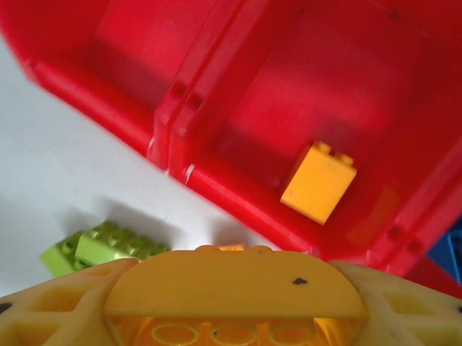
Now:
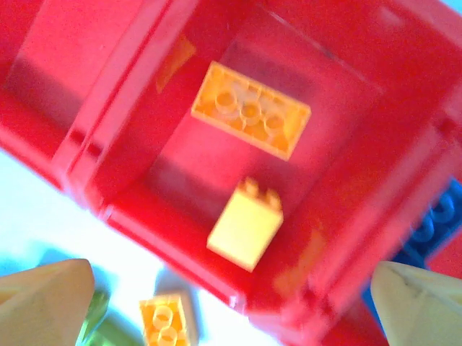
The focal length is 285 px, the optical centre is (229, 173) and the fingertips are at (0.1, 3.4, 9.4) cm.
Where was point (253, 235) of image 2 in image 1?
[326, 190]
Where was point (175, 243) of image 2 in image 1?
[249, 199]
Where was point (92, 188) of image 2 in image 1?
[187, 141]
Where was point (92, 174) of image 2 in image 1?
[191, 124]
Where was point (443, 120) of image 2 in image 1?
out of view
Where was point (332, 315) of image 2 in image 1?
[418, 251]
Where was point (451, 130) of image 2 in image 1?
out of view
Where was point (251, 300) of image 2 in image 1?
[325, 250]
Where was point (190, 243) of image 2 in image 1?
[263, 198]
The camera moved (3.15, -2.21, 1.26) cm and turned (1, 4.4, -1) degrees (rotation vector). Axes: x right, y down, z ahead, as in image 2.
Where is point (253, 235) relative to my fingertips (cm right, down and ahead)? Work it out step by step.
Same point in image 1: (326, 190)
Lens distortion: small
Corrected for the turn = (326, 190) rotated by (-1, -4.4, 1) degrees = (302, 196)
Parallax in x = 302 − 253 = 49 px
Pixels from centre = 302 − 229 = 73 px
Depth = (focal length × move right − pixels from centre × move ahead) ÷ parallax = (285 × 3.15 − 73 × 1.26) ÷ 49 = (897.75 − 91.98) ÷ 49 = 805.77 ÷ 49 = 16.4 cm
Right of the camera = (x − centre x) × depth ÷ focal length = (253 − 229) × 16.4 ÷ 285 = 1.4 cm
Down from the camera = (y − centre y) × depth ÷ focal length = (235 − 173) × 16.4 ÷ 285 = 3.6 cm
Offset = (right, down, depth) − fingertips = (1.4, 3.6, 16.4) − (0.1, 3.4, 9.4) = (1.3, 0.2, 7.0) cm
Between the fingers? no
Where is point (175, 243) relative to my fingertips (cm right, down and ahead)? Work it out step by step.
Same point in image 1: (249, 199)
Lens distortion: small
Corrected for the turn = (249, 199) rotated by (-1, -4.4, 1) degrees = (227, 204)
Parallax in x = 227 − 175 = 52 px
Pixels from centre = 227 − 229 = -2 px
Depth = (focal length × move right − pixels from centre × move ahead) ÷ parallax = (285 × 3.15 − (-2) × 1.26) ÷ 52 = (897.75 − (-2.52)) ÷ 52 = 900.27 ÷ 52 = 17.3 cm
Right of the camera = (x − centre x) × depth ÷ focal length = (175 − 229) × 17.3 ÷ 285 = -3.3 cm
Down from the camera = (y − centre y) × depth ÷ focal length = (243 − 173) × 17.3 ÷ 285 = 4.2 cm
Offset = (right, down, depth) − fingertips = (-3.3, 4.2, 17.3) − (0.1, 3.4, 9.4) = (-3.4, 0.8, 7.9) cm
Between the fingers? no
